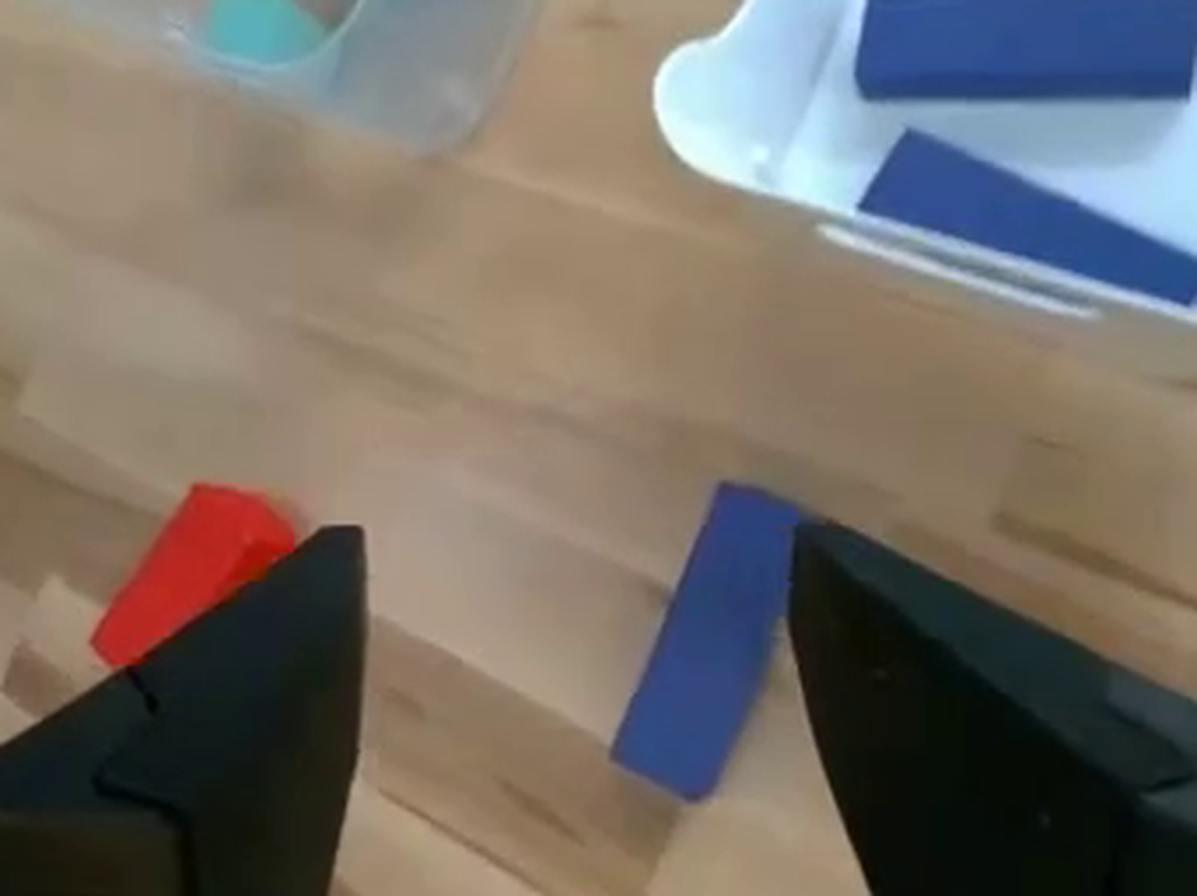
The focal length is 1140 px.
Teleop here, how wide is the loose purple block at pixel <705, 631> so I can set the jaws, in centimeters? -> 2.6 cm.
